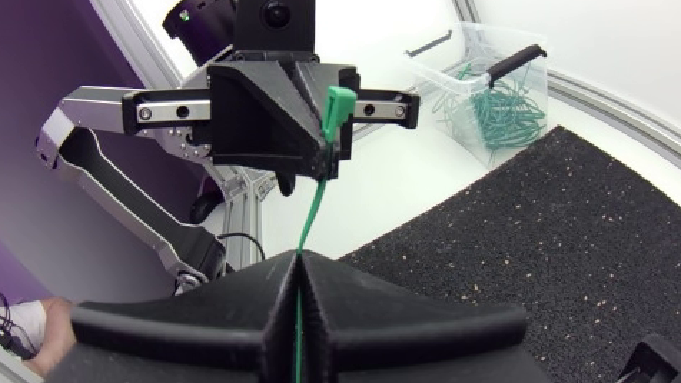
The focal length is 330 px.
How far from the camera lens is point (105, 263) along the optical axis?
1209 mm

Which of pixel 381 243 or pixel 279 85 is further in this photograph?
pixel 381 243

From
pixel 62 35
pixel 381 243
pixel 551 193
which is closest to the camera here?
pixel 551 193

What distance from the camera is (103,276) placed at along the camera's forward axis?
116.5cm

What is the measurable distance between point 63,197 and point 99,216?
0.228m

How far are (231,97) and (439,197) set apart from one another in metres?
0.436

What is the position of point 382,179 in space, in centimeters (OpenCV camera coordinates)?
(8.1, -2.3, 62.3)

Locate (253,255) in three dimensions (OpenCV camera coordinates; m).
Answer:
(-0.155, 0.118, 0.571)

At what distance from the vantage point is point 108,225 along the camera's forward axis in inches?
52.06

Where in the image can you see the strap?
(314, 209)

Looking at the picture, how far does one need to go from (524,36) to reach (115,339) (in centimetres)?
57.8

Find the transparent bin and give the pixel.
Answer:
(495, 89)

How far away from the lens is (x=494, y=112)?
17.73 inches

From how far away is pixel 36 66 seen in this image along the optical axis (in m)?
1.011

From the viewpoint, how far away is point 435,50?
0.630m

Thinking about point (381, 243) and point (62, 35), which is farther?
point (62, 35)

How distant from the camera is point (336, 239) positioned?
1.803 feet

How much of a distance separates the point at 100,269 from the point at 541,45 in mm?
1700

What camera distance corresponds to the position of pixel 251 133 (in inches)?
5.49
